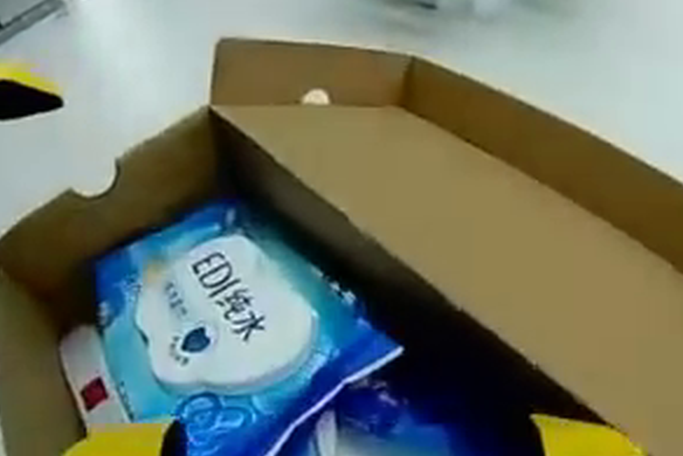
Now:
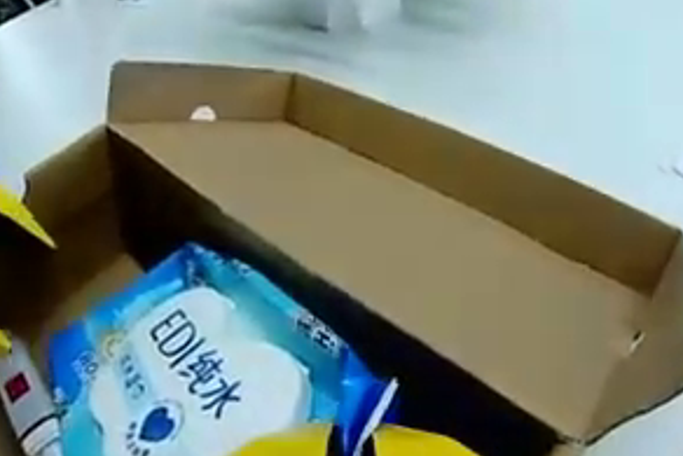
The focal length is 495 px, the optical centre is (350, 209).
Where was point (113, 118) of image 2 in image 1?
[216, 99]
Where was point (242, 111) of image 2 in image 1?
[355, 95]
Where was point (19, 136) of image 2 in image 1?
[109, 107]
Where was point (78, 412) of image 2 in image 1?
moved
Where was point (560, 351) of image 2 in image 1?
out of view
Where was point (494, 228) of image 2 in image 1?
[628, 246]
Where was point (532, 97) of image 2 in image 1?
[656, 96]
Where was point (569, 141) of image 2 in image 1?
out of view
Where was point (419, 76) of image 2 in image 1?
[539, 64]
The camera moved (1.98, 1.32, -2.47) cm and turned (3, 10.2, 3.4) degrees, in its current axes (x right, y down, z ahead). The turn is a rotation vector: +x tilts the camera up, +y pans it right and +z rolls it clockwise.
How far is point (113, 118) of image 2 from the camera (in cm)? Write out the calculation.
In image 1: (216, 99)
Lens distortion: too large to triangulate
Estimated depth ≈ 27.6 cm
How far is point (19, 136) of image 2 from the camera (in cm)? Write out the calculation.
In image 1: (109, 107)
Lens distortion: too large to triangulate
Estimated depth ≈ 49.8 cm
